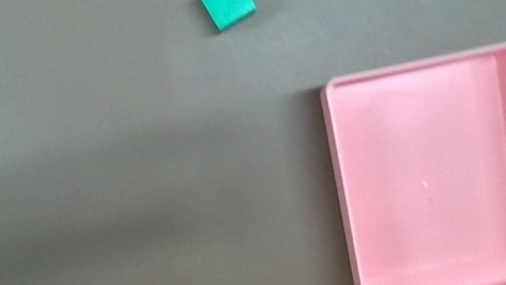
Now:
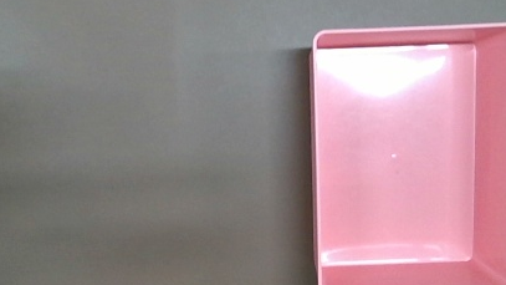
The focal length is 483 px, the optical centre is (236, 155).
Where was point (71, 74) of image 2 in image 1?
[74, 154]
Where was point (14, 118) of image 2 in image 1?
[23, 209]
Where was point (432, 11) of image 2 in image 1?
[443, 28]
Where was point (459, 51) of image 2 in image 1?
[478, 65]
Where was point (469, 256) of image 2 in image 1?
out of view
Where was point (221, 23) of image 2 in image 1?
[222, 76]
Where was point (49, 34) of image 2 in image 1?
[44, 117]
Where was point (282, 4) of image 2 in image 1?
[283, 46]
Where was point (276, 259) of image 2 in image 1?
out of view
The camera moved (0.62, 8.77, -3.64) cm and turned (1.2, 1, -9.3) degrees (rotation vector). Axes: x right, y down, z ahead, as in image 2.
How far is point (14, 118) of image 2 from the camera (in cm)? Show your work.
Match in image 1: (23, 209)
Lens distortion: small
With the camera's turn undone = (23, 209) rotated by (-1.2, -1, 9.3) degrees = (6, 183)
Disparity in y = 183 − 118 = 65 px
Pixels from centre = 183 − 155 = 28 px
Depth = (focal length × move down − pixels from centre × move ahead) / disparity = (483 × 8.77 − 28 × (-3.64)) / 65 = (4235.91 − (-101.92)) / 65 = 4337.83 / 65 = 66.7 cm
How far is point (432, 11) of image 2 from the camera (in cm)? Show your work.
Match in image 1: (443, 28)
Lens distortion: small
With the camera's turn undone = (443, 28) rotated by (-1.2, -1, 9.3) degrees = (449, 74)
Disparity in y = 74 − 11 = 63 px
Pixels from centre = 74 − 155 = -81 px
Depth = (focal length × move down − pixels from centre × move ahead) / disparity = (483 × 8.77 − (-81) × (-3.64)) / 63 = (4235.91 − 294.84) / 63 = 3941.07 / 63 = 62.6 cm
